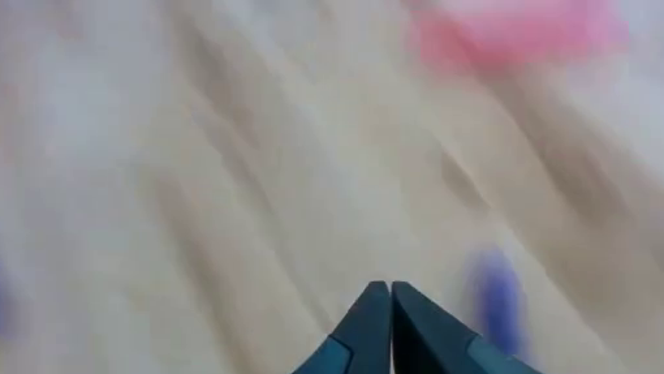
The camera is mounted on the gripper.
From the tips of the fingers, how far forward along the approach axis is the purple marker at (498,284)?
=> 5.6 centimeters.
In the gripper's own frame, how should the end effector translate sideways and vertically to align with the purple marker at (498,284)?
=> Right 4.7 centimeters, down 2.4 centimeters.
